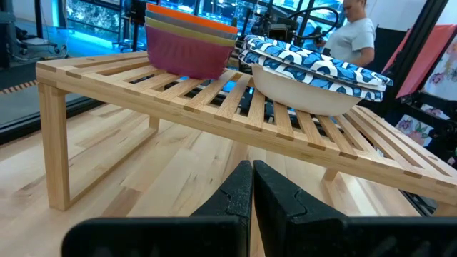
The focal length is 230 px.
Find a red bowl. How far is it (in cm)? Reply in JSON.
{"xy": [193, 58], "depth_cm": 27.3}
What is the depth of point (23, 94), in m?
2.348
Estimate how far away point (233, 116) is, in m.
0.205
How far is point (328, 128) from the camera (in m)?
0.242
